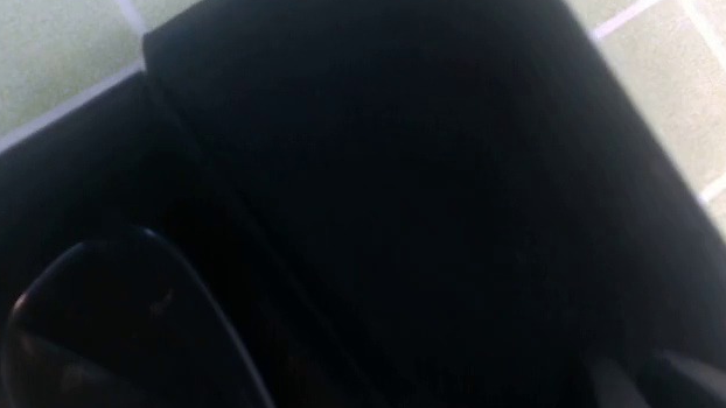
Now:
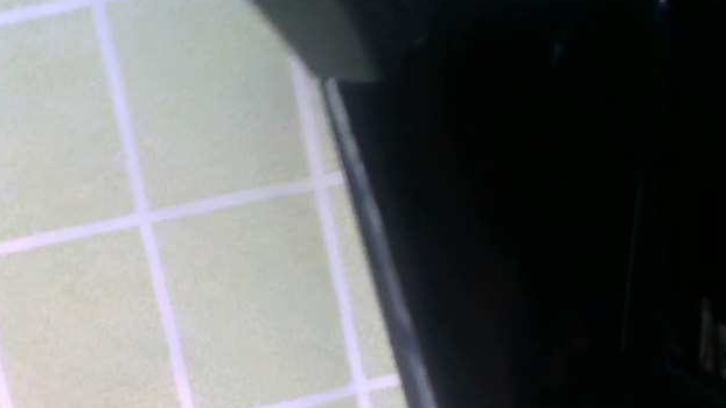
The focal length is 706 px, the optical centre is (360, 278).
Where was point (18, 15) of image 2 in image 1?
out of view
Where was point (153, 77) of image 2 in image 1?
out of view
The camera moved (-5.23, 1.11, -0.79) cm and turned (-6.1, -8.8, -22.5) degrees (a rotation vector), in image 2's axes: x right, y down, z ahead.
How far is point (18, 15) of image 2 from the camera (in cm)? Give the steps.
Same point in image 1: out of view, so can't triangulate
Depth by eye: about 15.2 cm
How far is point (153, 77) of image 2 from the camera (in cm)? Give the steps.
Same point in image 1: out of view, so can't triangulate
Depth by eye: about 15.3 cm
